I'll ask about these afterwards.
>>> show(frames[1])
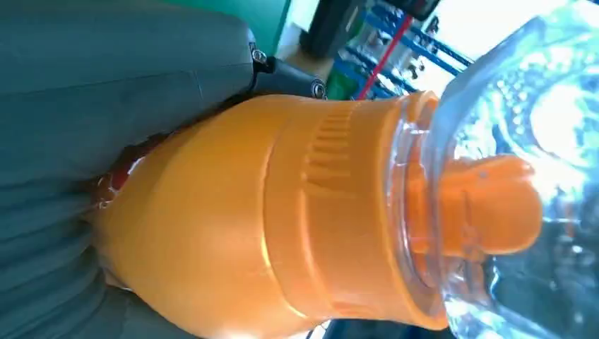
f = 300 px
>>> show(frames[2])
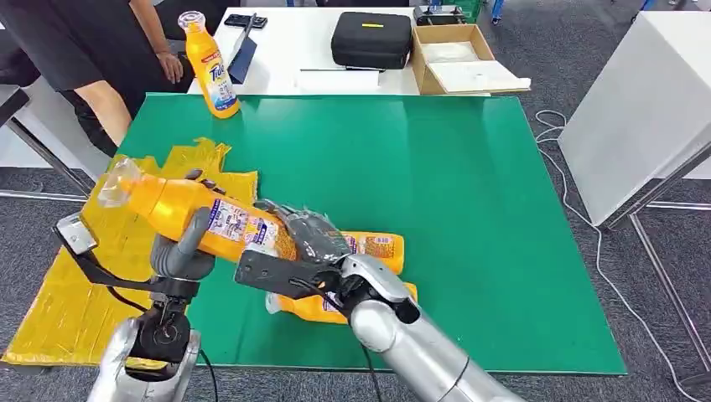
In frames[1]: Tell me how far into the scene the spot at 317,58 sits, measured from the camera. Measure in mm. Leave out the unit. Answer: 1021
